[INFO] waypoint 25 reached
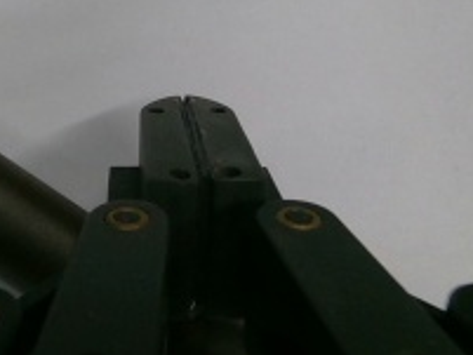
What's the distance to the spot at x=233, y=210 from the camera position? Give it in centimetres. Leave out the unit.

8

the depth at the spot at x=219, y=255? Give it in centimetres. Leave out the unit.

8

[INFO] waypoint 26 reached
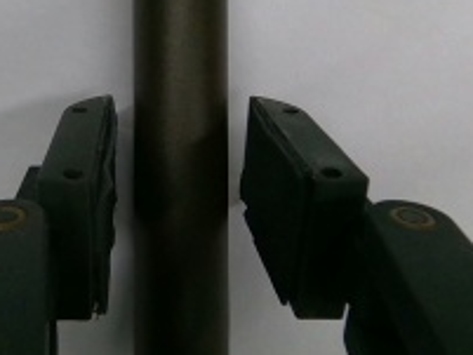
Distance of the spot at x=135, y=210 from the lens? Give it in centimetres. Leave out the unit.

9

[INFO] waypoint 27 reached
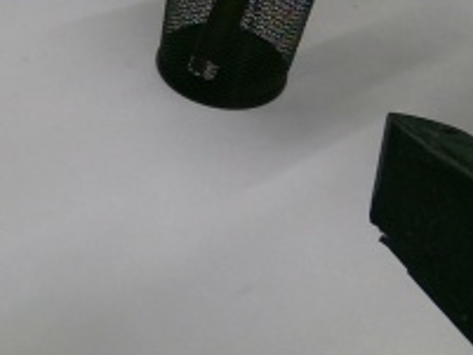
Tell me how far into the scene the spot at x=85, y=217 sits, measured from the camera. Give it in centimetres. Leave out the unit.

23

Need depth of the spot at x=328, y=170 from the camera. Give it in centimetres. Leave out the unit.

29

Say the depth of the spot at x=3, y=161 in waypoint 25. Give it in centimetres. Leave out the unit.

8

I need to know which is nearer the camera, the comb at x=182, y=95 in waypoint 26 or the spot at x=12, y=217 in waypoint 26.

spot at x=12, y=217 in waypoint 26

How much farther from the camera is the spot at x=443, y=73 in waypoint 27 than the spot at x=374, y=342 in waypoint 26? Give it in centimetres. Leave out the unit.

30

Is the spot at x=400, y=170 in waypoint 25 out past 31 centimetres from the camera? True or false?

False

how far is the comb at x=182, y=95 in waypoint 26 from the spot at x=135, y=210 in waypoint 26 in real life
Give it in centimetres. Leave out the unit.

2

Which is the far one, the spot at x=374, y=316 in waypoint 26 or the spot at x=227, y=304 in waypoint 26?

spot at x=227, y=304 in waypoint 26

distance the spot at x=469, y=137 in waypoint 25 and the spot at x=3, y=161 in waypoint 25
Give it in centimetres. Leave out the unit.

12

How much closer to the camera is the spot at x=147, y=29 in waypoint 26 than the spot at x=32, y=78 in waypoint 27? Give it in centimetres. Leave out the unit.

20

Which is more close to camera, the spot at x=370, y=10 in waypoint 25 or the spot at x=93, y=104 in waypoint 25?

spot at x=93, y=104 in waypoint 25

